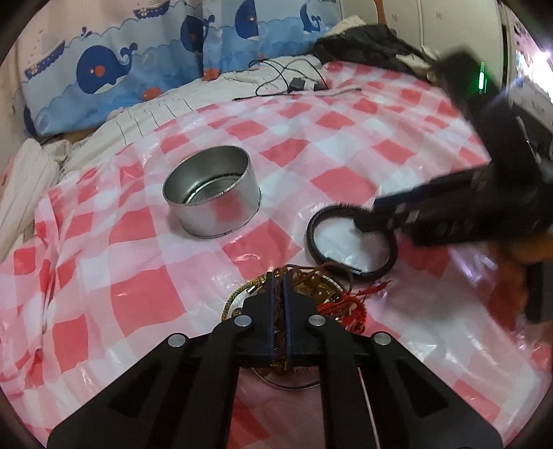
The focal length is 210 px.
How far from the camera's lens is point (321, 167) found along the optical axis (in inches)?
9.11

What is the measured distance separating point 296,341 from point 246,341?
0.73 inches

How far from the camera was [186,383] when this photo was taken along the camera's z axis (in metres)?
0.053

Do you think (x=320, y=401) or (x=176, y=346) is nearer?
(x=176, y=346)

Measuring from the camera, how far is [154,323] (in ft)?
0.402

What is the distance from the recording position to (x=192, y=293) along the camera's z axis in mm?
150

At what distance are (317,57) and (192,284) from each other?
91.5cm

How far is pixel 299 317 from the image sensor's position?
0.083 meters

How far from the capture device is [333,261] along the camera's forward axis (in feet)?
0.502

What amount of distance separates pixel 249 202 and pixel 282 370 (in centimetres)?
15.4

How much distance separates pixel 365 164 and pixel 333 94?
13.71 inches

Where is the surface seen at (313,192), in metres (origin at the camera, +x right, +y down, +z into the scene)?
(0.038, -0.033, 0.209)

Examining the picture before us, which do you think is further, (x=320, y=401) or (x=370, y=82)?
(x=370, y=82)

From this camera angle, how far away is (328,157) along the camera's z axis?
0.796 feet

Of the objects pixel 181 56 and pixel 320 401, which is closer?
pixel 320 401

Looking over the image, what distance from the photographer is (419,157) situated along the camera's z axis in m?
0.230

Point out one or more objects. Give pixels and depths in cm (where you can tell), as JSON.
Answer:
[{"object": "red-checked plastic sheet", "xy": [346, 138], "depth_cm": 26.4}, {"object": "empty silver tin", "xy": [211, 197]}]

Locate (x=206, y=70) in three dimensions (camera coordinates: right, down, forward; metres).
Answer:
(-0.275, -0.617, 0.655)
